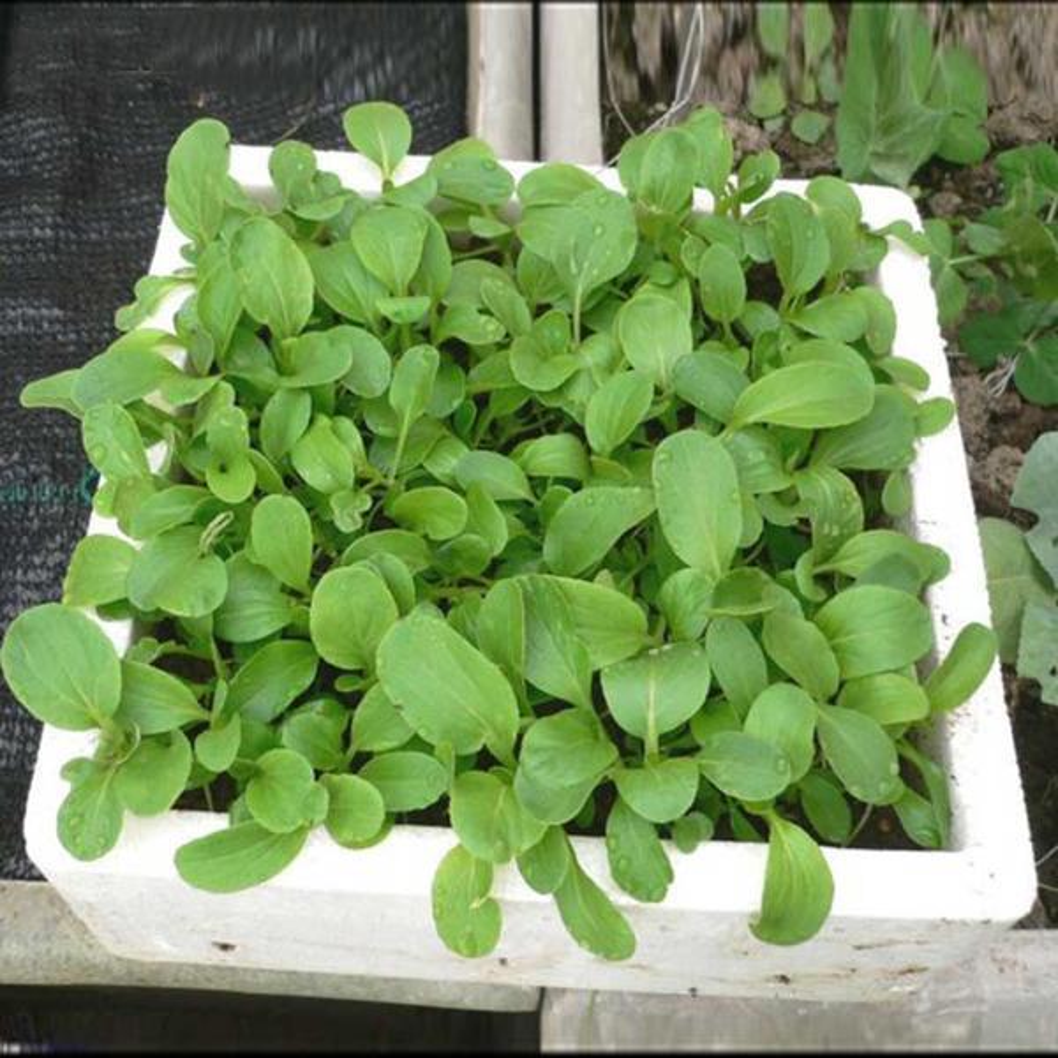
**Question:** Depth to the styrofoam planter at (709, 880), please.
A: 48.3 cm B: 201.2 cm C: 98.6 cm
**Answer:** C: 98.6 cm

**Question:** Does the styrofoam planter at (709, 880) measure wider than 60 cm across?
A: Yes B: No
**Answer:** B: No

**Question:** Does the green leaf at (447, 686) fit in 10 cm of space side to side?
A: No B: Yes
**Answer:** B: Yes

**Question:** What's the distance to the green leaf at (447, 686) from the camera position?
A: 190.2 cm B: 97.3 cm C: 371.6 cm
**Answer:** B: 97.3 cm

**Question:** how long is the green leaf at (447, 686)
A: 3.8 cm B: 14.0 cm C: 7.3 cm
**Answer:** C: 7.3 cm

